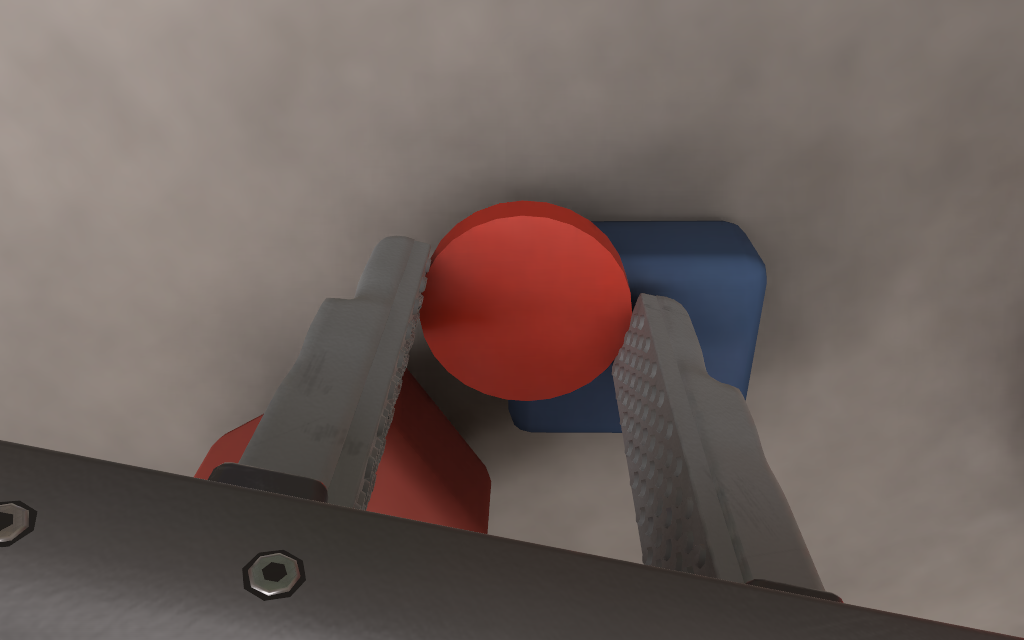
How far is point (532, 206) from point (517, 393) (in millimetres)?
42

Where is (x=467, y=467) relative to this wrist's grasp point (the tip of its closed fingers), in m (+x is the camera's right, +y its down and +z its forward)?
(-0.014, 0.039, 0.028)

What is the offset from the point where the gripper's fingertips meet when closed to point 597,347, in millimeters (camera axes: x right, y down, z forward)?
(15, 8, 2)

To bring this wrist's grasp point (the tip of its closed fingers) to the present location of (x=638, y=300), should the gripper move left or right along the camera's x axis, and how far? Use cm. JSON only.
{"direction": "right", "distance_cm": 2.3}

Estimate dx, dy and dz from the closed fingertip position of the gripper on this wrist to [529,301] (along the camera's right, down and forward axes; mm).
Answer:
(1, -1, -4)

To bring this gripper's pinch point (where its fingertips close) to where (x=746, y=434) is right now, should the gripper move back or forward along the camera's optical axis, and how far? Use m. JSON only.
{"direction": "back", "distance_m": 0.040}

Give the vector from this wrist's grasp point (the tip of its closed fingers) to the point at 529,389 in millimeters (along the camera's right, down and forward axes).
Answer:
(1, 18, 8)

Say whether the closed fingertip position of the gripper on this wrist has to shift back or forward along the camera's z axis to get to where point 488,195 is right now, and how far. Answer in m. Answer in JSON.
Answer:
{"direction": "forward", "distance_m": 0.031}

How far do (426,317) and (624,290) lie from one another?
41mm

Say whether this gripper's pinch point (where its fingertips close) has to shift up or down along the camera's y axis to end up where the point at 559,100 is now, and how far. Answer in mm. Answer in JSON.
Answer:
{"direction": "up", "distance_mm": 49}

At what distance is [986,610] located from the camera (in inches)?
10.13

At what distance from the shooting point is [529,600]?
0.200ft

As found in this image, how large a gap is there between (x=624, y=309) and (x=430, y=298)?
40mm

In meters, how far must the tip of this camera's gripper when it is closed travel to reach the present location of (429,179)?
0.05

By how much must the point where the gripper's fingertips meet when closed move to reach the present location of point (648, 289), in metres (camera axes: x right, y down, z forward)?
(0.028, -0.004, 0.010)

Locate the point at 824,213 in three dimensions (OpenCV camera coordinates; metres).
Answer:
(0.079, -0.027, 0.184)

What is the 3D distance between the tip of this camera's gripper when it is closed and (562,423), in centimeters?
4.2

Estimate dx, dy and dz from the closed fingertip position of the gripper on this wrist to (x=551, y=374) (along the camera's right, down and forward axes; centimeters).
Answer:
(0.6, 1.4, 0.5)

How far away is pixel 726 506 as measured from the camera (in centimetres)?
9.7

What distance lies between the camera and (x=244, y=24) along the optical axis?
165mm
